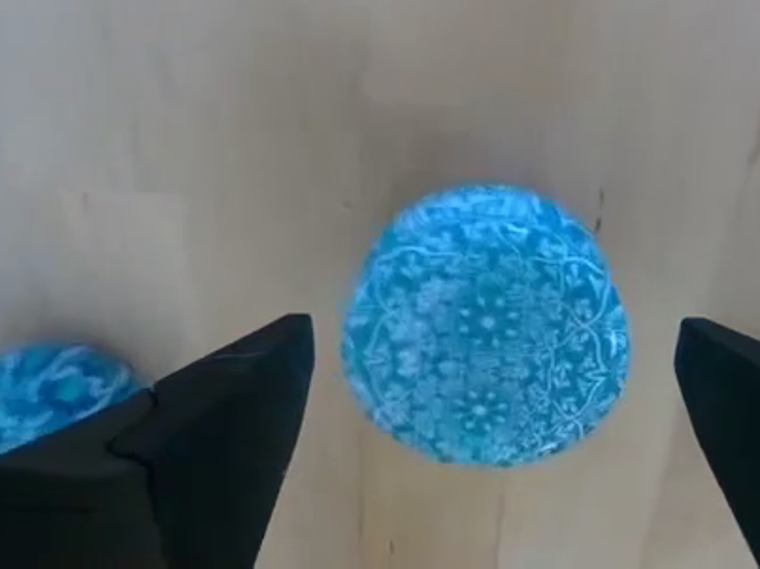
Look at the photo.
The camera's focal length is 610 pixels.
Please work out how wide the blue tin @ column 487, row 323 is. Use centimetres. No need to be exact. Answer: 5
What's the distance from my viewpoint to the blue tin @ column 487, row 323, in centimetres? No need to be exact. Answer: 11
